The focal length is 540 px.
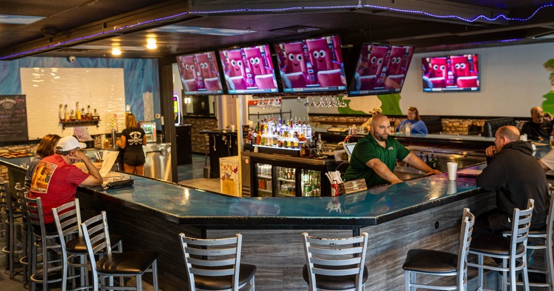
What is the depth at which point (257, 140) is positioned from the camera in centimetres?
884

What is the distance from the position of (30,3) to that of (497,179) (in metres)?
4.45

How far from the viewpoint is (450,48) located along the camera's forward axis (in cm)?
1260

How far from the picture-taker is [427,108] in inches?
547

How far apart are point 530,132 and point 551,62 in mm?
2556

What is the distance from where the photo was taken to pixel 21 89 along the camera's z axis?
10594mm

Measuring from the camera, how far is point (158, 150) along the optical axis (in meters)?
11.2

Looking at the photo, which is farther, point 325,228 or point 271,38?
point 271,38

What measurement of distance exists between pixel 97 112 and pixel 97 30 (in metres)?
5.77

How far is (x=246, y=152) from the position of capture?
29.4ft

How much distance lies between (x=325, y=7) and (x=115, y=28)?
2.75 meters

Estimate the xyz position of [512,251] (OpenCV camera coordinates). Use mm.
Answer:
(1800, 809, 4105)

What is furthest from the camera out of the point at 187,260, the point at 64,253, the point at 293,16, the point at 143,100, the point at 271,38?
the point at 143,100

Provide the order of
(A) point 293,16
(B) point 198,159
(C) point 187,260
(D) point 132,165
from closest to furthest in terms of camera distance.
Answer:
(C) point 187,260
(A) point 293,16
(D) point 132,165
(B) point 198,159

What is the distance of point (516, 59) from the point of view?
1212 centimetres

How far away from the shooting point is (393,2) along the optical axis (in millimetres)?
4215

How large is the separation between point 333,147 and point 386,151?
2694 mm

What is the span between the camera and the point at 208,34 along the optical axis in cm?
738

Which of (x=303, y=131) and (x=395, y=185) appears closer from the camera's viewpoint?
(x=395, y=185)

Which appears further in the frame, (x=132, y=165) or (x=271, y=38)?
(x=132, y=165)

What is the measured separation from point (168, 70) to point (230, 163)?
361 cm

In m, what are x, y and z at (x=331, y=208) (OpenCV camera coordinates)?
(0.41, 0.48, 4.06)

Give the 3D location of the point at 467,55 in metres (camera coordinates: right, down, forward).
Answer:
(4.52, -2.13, 12.71)
